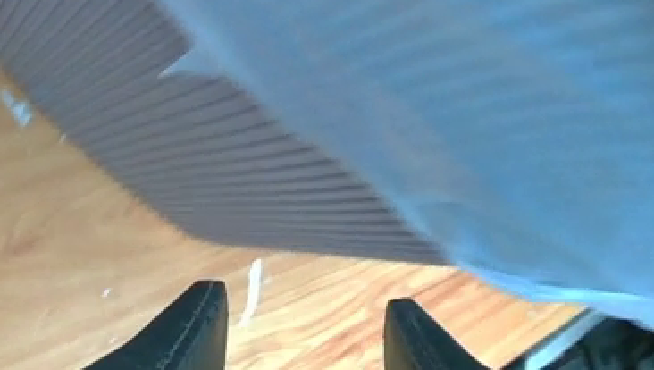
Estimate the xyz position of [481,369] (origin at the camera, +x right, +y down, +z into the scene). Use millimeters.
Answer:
(20, 24, 101)

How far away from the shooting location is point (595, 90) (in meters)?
0.122

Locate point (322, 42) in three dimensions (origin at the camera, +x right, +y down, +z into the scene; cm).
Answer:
(-0.1, -2.9, 15.6)

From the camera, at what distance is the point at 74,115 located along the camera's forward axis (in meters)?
0.305

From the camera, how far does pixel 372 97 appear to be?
0.527 feet

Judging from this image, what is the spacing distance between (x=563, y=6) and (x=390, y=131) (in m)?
0.060

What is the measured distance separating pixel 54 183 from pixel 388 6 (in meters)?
0.236

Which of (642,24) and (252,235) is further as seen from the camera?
(252,235)

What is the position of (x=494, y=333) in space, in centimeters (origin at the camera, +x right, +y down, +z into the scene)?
(10.2, 9.1, 47.2)

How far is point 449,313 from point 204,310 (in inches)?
13.53

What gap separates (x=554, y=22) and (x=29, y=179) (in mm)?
265

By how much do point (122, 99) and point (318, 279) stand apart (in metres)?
0.175

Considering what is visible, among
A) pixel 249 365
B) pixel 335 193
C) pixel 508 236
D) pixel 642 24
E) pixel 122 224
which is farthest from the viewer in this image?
pixel 249 365

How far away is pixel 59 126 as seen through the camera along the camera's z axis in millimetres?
326

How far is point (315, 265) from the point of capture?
40.3cm

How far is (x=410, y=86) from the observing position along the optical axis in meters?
0.150

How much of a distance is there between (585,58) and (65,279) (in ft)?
0.878

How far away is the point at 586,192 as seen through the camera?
0.146 metres

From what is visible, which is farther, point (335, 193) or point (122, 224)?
point (122, 224)

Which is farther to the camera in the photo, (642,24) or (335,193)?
(335,193)

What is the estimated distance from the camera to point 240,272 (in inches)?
14.85

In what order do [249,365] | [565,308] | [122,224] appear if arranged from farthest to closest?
[565,308]
[249,365]
[122,224]

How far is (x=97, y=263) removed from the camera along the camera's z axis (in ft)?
1.109
